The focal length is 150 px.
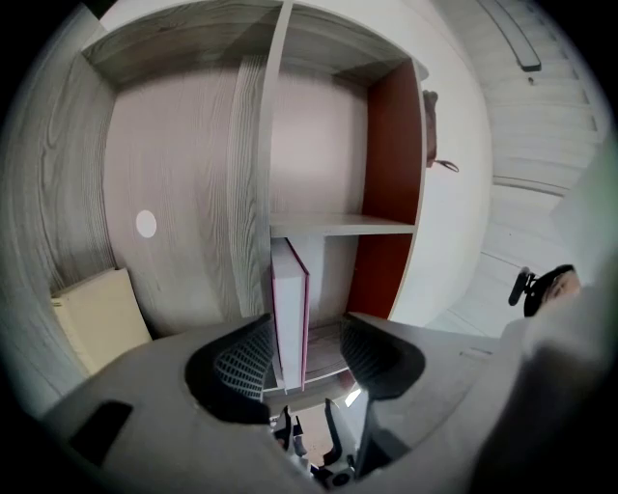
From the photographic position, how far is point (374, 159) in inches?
10.31

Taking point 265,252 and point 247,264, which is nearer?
point 265,252

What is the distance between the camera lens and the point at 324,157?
10.06 inches

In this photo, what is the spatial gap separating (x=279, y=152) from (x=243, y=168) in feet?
0.223

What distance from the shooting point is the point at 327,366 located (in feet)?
0.851

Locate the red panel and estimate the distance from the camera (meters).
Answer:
(391,183), 0.232 meters

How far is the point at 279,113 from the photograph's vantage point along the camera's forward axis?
0.677 ft

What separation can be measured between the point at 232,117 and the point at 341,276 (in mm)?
392

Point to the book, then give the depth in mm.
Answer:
(290,310), 135 mm

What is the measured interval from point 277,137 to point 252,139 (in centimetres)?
4.4

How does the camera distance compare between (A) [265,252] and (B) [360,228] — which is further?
(B) [360,228]

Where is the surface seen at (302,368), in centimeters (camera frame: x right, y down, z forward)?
(-1.0, 16.9, 16.4)

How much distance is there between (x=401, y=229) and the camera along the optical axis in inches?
7.48

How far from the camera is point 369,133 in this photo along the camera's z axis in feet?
0.852

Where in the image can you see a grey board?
(253, 183)

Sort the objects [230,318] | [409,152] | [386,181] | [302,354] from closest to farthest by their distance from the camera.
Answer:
[302,354]
[409,152]
[386,181]
[230,318]

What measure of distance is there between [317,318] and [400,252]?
0.265m

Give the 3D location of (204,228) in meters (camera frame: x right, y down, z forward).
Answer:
(-0.183, -0.028, 0.219)

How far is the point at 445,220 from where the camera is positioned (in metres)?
0.458

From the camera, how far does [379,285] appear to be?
0.880ft
